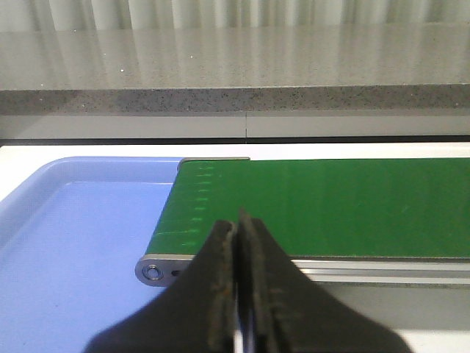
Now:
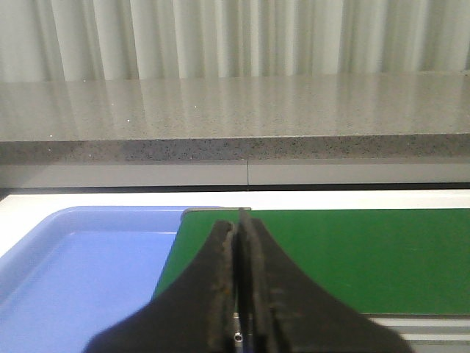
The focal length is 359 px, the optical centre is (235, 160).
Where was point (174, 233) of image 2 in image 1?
[171, 184]
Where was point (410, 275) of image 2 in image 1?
[409, 221]
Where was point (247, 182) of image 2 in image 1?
[245, 134]
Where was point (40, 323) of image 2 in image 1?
[38, 269]
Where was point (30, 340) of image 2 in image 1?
[29, 284]
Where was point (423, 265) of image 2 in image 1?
[422, 212]
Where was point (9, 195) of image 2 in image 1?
[3, 146]
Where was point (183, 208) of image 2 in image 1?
[179, 159]
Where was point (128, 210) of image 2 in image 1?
[124, 161]
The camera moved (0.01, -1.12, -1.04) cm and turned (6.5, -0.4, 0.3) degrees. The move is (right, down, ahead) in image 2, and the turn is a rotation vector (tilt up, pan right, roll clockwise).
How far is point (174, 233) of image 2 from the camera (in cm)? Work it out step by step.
In image 1: (171, 184)
Lens distortion: small
Corrected for the turn = (171, 184) rotated by (-6.5, 0.4, -0.3) degrees = (173, 226)
Disparity in y = 226 - 233 = -7 px, too small to triangulate
Depth by eye ≈ 48.4 cm
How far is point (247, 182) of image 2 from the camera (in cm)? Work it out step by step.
In image 1: (245, 134)
Lens distortion: small
Corrected for the turn = (245, 134) rotated by (-6.5, 0.4, -0.3) degrees = (247, 175)
Disparity in y = 175 - 182 = -7 px, too small to triangulate
Depth by eye ≈ 60.5 cm
